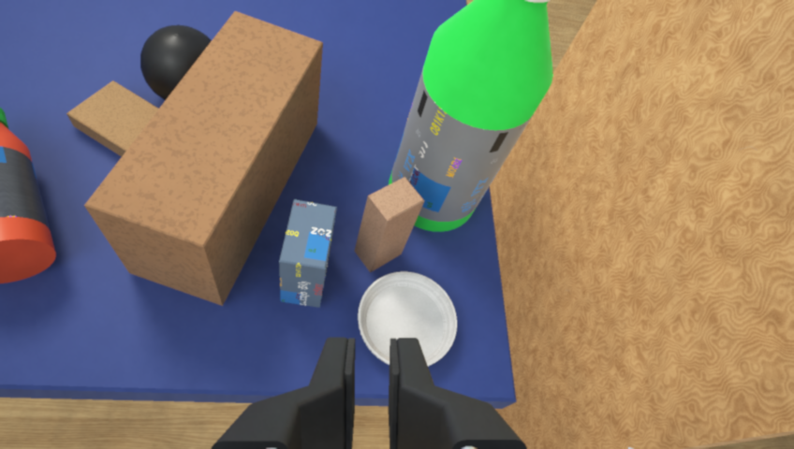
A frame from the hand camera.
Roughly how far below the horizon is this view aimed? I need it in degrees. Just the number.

58

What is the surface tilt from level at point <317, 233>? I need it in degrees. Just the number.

0

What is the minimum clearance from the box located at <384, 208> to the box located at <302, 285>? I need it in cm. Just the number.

1.7

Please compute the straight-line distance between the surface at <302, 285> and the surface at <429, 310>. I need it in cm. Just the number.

9.0

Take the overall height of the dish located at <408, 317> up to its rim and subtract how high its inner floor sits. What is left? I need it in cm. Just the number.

0.9

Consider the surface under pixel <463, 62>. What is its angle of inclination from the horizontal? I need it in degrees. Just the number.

61

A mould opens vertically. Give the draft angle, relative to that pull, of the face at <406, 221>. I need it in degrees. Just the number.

0

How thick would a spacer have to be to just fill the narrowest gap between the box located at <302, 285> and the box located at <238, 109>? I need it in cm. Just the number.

2.4

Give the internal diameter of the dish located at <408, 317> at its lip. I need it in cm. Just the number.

6.2

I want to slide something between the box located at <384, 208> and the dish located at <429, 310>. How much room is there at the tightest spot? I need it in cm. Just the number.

1.0

